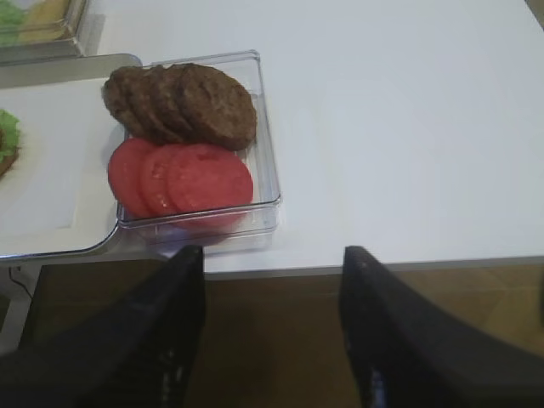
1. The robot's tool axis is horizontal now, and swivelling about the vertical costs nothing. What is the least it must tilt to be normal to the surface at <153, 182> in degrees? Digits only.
54
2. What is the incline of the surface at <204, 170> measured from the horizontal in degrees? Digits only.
31
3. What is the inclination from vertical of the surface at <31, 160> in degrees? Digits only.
89
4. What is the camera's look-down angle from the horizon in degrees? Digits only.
58
